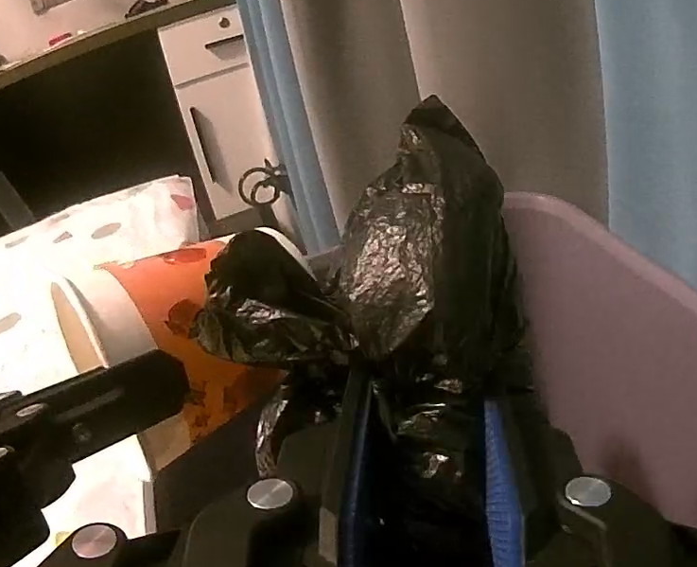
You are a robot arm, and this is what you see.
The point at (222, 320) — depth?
5.2 in.
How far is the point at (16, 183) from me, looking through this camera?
62.1 in.
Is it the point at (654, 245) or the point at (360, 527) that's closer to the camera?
The point at (360, 527).
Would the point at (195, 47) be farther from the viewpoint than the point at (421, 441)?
Yep.
